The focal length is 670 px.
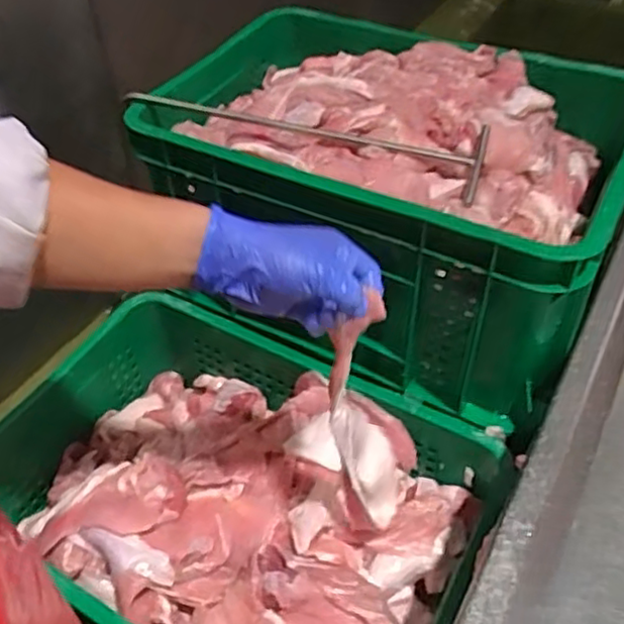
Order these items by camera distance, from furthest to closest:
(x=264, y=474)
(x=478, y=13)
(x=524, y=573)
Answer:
(x=478, y=13), (x=264, y=474), (x=524, y=573)

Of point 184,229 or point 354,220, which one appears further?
point 354,220

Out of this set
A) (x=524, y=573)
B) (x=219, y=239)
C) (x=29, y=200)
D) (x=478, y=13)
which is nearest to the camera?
(x=29, y=200)

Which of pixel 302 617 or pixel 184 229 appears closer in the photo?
pixel 184 229

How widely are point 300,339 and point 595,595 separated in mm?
403

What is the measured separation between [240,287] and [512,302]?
301mm

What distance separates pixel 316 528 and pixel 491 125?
46.6cm

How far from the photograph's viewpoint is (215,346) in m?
0.893

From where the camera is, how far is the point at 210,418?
85.3cm

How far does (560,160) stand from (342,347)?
0.419 meters

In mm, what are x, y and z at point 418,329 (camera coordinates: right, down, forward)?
(111, 18, 714)

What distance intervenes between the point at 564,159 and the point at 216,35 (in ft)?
1.850

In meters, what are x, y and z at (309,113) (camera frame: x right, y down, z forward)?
(-0.003, -0.229, 0.762)

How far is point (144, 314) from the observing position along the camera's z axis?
88.6cm

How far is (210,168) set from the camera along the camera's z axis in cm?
69.4

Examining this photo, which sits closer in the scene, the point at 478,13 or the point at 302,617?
the point at 302,617

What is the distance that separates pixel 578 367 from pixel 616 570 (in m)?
0.191

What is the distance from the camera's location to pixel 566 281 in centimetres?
57.3

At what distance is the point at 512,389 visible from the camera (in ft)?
2.388

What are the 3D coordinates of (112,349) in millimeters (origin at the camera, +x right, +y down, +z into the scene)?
(-269, 51, 902)

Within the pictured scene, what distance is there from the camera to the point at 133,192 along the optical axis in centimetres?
48.1

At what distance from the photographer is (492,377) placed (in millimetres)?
730

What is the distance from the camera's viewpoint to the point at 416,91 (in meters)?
0.747
